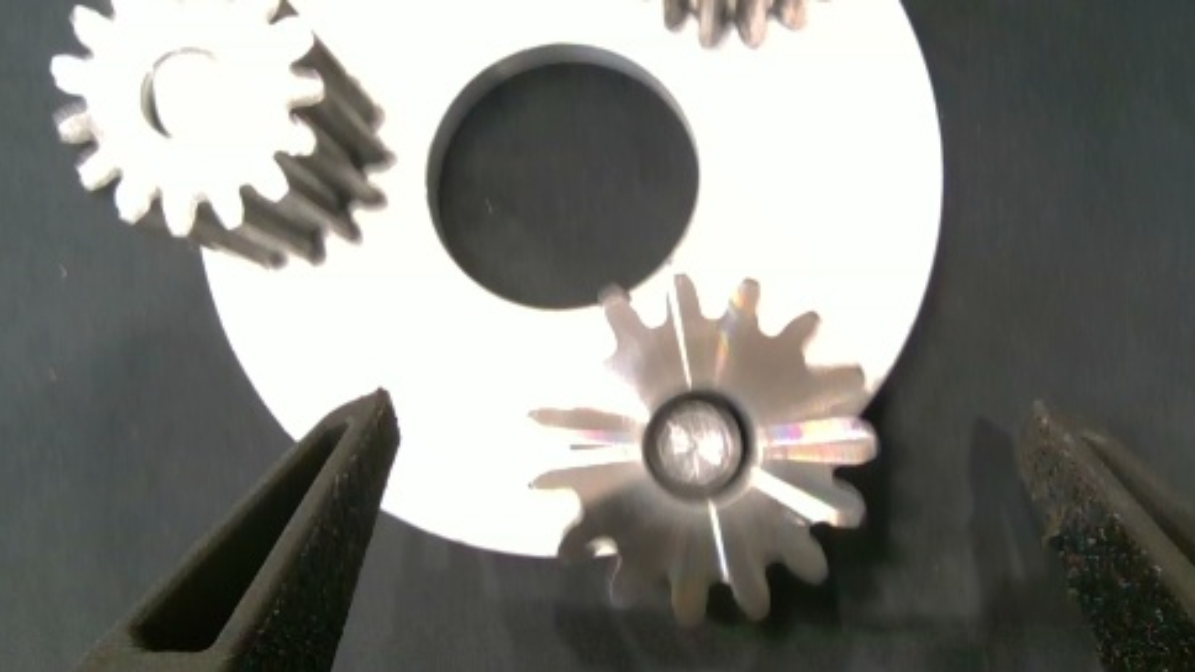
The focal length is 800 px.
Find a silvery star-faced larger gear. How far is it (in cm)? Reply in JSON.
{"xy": [699, 470], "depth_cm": 11.2}
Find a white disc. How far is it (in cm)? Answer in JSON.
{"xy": [808, 114], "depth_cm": 14.5}
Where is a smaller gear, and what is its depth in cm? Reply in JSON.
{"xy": [223, 114], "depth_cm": 12.0}
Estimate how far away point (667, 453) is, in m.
0.111
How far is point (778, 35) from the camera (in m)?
0.144
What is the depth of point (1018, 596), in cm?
15.3
